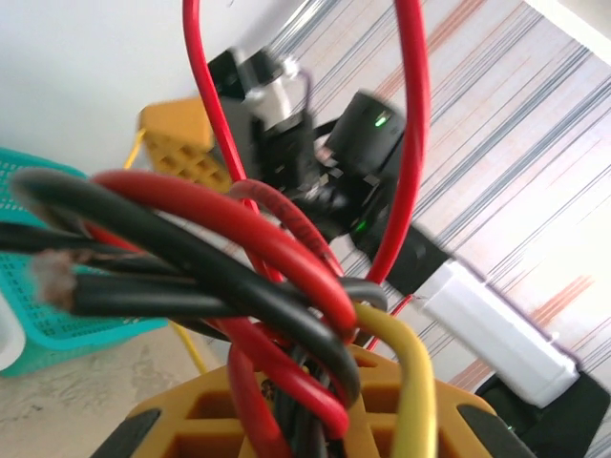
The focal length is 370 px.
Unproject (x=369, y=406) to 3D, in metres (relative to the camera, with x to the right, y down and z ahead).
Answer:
(0.013, 0.035, 0.072)

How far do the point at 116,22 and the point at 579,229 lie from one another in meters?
0.88

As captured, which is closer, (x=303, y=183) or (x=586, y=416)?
(x=303, y=183)

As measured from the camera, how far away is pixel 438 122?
748 mm

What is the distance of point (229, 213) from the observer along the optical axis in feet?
0.17

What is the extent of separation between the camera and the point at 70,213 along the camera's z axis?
0.166 ft

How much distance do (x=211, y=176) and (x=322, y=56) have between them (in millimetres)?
687

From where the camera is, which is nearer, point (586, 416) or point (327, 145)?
point (327, 145)

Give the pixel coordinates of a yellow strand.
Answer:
[420,381]

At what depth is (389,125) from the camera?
30.3 cm

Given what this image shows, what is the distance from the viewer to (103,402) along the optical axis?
19.31 inches

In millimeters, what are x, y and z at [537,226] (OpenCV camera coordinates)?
(446, 0, 696)

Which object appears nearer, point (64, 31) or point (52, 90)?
point (64, 31)

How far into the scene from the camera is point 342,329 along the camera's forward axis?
0.06m

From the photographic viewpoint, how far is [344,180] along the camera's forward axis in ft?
1.03

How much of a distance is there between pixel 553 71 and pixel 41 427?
97.2 cm

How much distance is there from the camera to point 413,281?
1.052 feet

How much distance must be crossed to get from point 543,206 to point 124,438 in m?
0.80
